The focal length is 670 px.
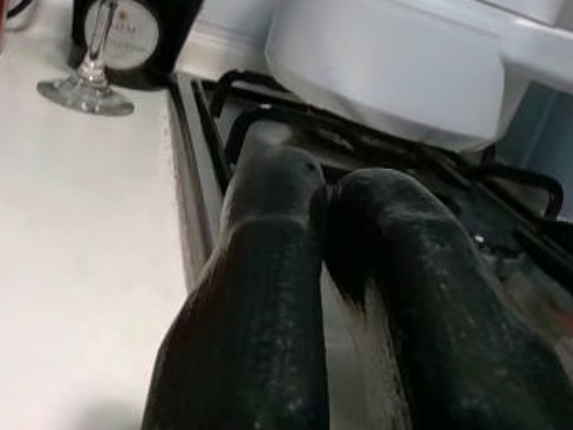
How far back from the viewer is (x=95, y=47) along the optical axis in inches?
17.38

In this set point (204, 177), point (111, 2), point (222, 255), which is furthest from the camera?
point (111, 2)

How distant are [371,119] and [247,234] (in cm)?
34.5

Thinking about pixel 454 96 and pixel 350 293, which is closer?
pixel 350 293

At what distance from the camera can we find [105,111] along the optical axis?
1.379 feet

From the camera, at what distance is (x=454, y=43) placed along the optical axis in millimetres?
391

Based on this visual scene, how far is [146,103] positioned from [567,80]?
27.7cm

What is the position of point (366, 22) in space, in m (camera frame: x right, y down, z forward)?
(0.048, -0.116, 0.394)

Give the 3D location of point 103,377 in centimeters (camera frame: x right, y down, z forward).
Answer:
(-5.3, 4.7, 19.9)

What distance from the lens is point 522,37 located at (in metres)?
0.394

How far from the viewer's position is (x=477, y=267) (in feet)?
0.239

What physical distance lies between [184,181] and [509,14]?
21.5 centimetres

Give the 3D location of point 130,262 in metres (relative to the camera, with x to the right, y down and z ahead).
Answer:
(-0.061, 0.018, 0.263)

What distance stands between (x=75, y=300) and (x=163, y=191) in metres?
0.116

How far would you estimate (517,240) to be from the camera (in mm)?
343

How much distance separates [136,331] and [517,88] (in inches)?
11.87

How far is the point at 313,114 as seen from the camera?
486 millimetres

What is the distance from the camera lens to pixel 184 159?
387 mm

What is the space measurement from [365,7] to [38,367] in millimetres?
284

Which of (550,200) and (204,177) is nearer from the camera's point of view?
(204,177)

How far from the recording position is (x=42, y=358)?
20.0 centimetres

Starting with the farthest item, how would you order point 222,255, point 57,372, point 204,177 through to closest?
point 204,177
point 57,372
point 222,255
